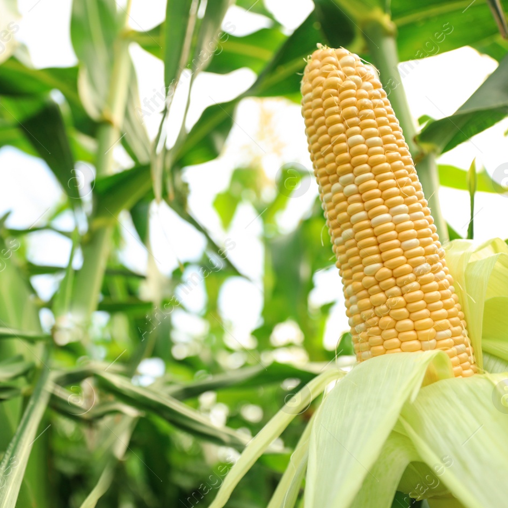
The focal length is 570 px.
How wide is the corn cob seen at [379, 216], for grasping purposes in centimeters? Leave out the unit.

4.2

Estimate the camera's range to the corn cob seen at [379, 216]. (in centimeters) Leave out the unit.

23.6

